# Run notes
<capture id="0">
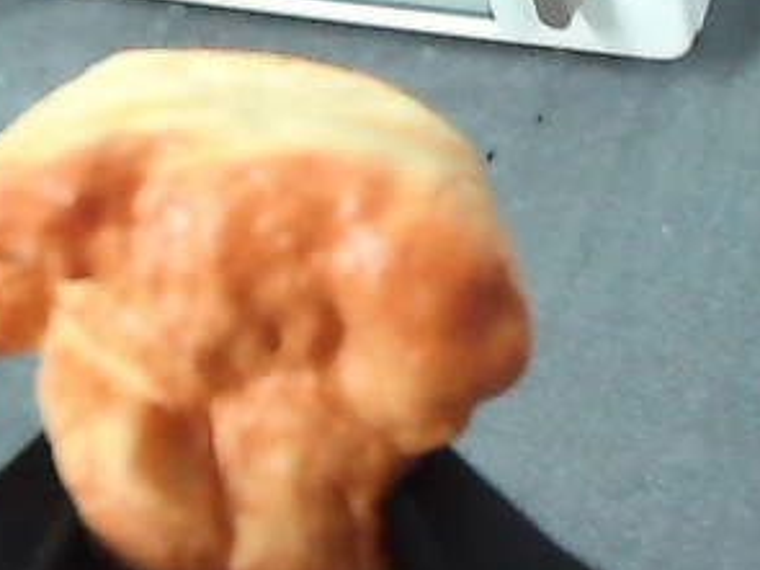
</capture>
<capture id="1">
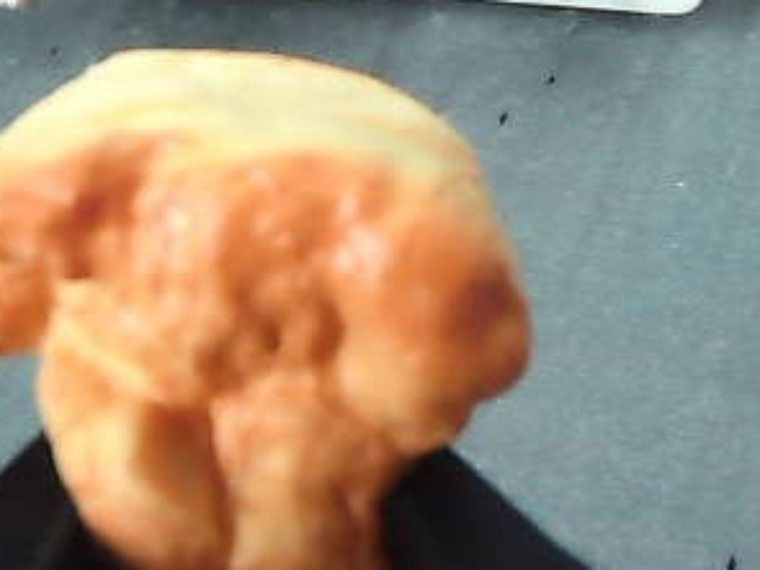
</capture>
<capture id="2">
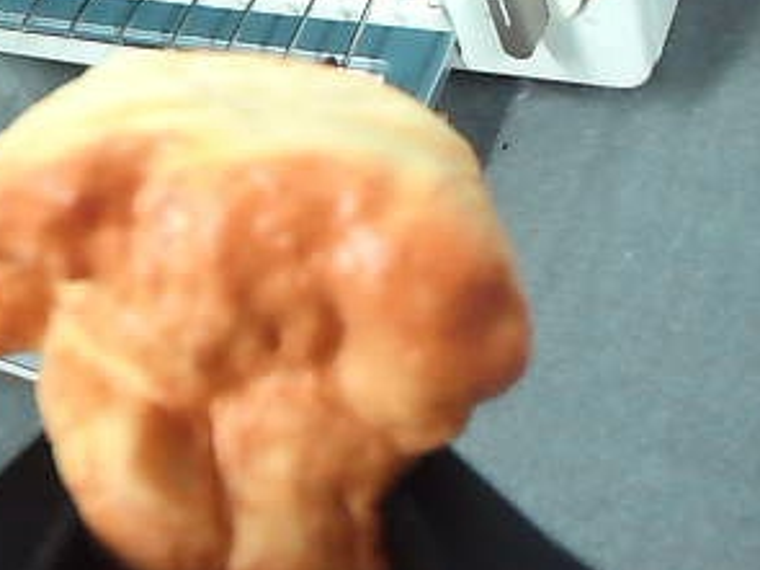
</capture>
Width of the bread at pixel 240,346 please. 3.8 cm.
